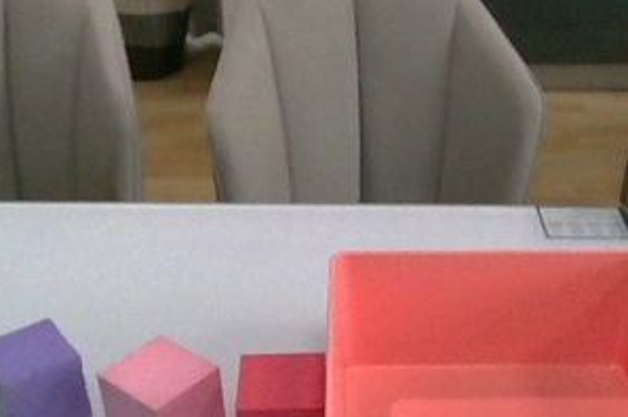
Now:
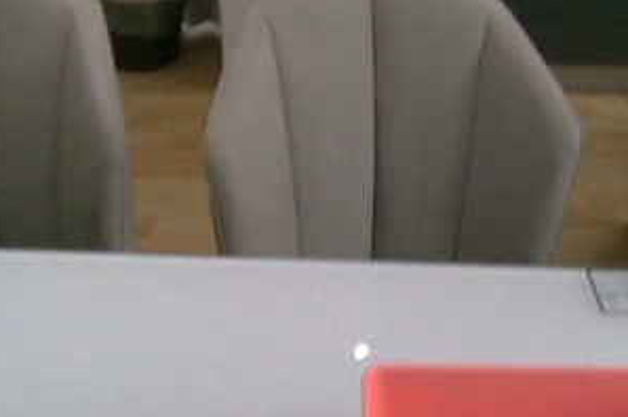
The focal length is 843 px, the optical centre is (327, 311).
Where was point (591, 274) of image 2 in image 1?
[539, 210]
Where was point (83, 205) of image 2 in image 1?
[99, 176]
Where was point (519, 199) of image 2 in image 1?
[488, 162]
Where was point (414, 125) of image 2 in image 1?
[392, 98]
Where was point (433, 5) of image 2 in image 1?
out of view
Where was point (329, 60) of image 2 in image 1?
[315, 41]
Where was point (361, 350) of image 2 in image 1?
hidden
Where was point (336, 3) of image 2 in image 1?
out of view
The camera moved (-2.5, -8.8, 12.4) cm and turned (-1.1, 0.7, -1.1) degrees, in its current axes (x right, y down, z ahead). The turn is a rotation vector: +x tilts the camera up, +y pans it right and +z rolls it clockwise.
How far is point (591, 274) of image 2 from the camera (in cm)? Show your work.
Match in image 1: (539, 210)
Lens distortion: small
With the camera's turn undone = (539, 210) rotated by (1.1, -0.7, 1.1) degrees = (531, 198)
Shift in y = 198 - 274 = -76 px
Pixels from centre = 198 - 311 = -113 px
Depth = (focal length * move down - pixels from centre * move ahead) / shift = (843 * (-8.8) - (-113) * 12.4) / (-76) = (-7418.4 - (-1401.2)) / (-76) = -6017.2 / (-76) = 79.2 cm
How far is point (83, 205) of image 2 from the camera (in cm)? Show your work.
Match in image 1: (99, 176)
Lens distortion: small
With the camera's turn undone = (99, 176) rotated by (1.1, -0.7, 1.1) degrees = (90, 154)
Shift in y = 154 - 205 = -51 px
Pixels from centre = 154 - 311 = -157 px
Depth = (focal length * move down - pixels from centre * move ahead) / shift = (843 * (-8.8) - (-157) * 12.4) / (-51) = (-7418.4 - (-1946.8)) / (-51) = -5471.6 / (-51) = 107.3 cm
